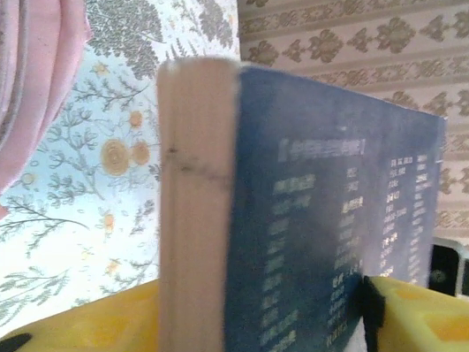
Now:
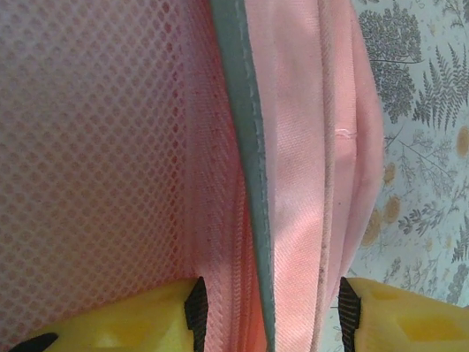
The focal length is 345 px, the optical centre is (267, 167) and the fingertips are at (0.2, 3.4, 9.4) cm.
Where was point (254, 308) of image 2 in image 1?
out of view
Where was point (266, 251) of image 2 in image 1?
out of view
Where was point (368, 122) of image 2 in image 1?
out of view
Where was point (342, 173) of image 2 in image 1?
[47, 25]
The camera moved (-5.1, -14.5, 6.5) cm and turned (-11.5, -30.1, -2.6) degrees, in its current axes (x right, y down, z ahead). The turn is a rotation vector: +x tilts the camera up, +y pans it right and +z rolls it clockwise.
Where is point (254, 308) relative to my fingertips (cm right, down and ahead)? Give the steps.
Same point in image 1: out of view, so can't triangulate
Estimated depth ≈ 10.0 cm
Right of the camera = (x − centre x) × depth ÷ focal length = (254 − 267) × 10.0 ÷ 345 = -0.4 cm
Down from the camera = (y − centre y) × depth ÷ focal length = (308 − 167) × 10.0 ÷ 345 = 4.1 cm
From the fingertips = (right, down, depth) − fingertips = (-0.4, 4.1, 10.0) − (0.2, 3.4, 9.4) = (-0.6, 0.7, 0.6) cm
If I closed now, would that point be between the fingertips? yes
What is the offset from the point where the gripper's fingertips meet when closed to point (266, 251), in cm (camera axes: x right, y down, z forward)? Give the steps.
Same point in image 1: out of view, so can't triangulate
Estimated depth ≈ 8.9 cm
Right of the camera = (x − centre x) × depth ÷ focal length = (266 − 267) × 8.9 ÷ 345 = 0.0 cm
Down from the camera = (y − centre y) × depth ÷ focal length = (251 − 167) × 8.9 ÷ 345 = 2.2 cm
From the fingertips = (right, down, depth) − fingertips = (0.0, 2.2, 8.9) − (0.2, 3.4, 9.4) = (-0.2, -1.2, -0.5) cm
If I closed now, would that point be between the fingertips? maybe
